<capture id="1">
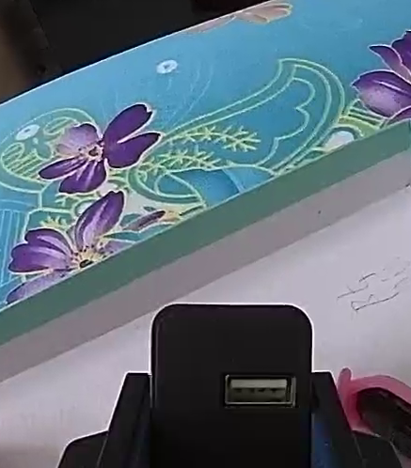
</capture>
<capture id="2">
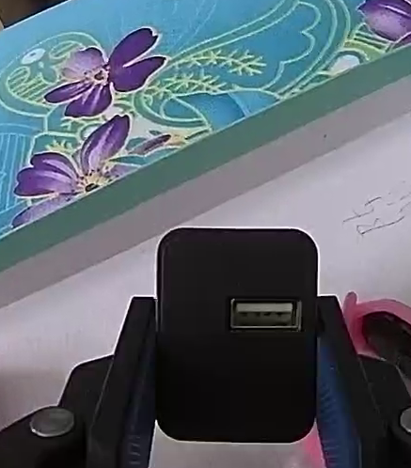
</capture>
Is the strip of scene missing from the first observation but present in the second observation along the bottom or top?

bottom

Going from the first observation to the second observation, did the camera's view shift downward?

yes

